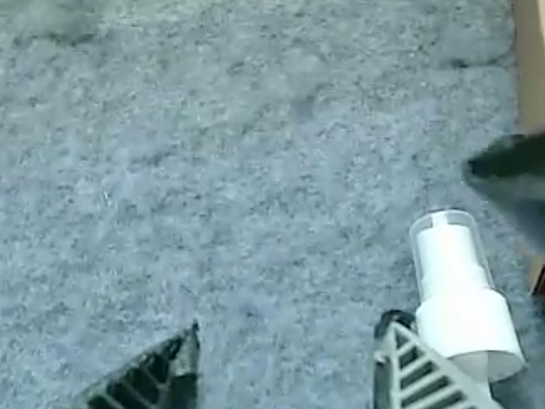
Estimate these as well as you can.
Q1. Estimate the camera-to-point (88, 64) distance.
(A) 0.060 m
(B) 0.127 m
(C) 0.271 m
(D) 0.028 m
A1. (C)

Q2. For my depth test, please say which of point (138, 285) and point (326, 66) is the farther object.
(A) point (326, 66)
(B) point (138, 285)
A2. (A)

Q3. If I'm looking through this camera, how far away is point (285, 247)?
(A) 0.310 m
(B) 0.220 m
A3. (B)

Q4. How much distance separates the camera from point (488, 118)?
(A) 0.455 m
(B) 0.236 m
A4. (B)

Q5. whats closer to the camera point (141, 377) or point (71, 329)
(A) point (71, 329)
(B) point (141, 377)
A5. (B)

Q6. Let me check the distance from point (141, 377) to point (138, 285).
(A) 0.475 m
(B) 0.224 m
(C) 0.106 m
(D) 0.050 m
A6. (C)

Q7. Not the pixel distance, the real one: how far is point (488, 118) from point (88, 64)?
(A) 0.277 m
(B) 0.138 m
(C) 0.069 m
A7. (B)

